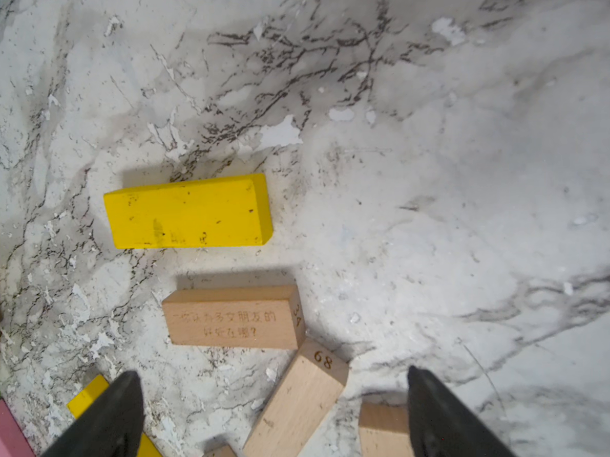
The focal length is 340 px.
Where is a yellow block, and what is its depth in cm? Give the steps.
Pixel: (200, 213)
Opposite edges: (184, 182), (192, 247)
Size in the image = √((192 − 184)² + (247 − 182)²) = 65 px
Physical size ≈ 3.1 cm
Distance from the camera = focal length × physical size ÷ size in the image = 340 × 3.1 ÷ 65 = 16.2 cm
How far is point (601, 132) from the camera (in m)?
0.117
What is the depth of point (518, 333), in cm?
14.0
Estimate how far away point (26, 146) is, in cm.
22.3
